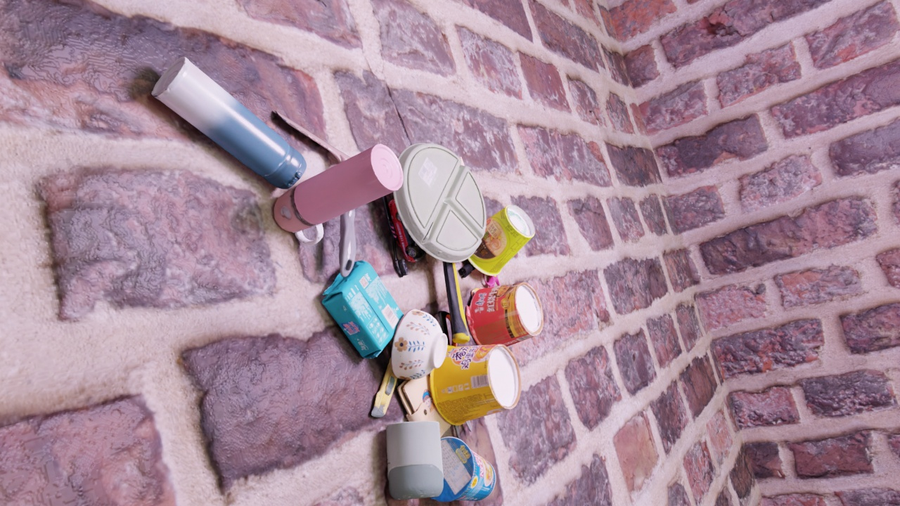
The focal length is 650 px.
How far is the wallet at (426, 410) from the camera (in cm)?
106.2
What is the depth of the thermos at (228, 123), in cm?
87.1
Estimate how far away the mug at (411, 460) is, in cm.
97.4
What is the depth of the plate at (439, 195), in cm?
116.4
